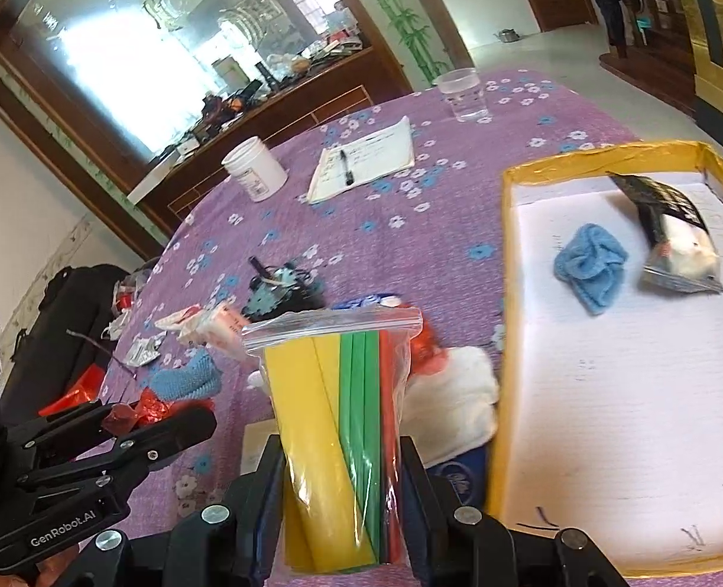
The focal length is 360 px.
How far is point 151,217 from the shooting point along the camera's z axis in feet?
4.919

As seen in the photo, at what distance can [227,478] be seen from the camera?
26.9 cm

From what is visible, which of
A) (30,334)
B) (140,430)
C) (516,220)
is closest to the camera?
(140,430)

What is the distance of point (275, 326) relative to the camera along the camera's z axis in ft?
0.432

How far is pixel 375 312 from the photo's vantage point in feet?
0.447

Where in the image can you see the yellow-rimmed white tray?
(502, 356)

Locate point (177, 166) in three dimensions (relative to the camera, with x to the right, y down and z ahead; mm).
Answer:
(-745, -557, 1308)

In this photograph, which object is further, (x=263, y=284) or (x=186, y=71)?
(x=186, y=71)

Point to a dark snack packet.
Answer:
(673,238)

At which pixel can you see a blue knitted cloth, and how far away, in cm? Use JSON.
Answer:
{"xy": [592, 268], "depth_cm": 20.2}

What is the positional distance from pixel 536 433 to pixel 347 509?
148 mm

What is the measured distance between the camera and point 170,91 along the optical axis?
1.328 m

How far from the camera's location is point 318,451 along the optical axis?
0.099 meters

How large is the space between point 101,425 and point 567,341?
0.982 ft

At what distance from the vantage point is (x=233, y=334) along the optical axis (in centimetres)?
29.3

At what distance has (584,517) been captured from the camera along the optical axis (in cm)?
13.9

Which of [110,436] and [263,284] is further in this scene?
[263,284]

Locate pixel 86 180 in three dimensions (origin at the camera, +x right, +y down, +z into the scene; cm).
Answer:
(-135.3, -64.3, 138.2)

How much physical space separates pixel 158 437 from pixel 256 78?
4.819ft

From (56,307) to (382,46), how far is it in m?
1.618
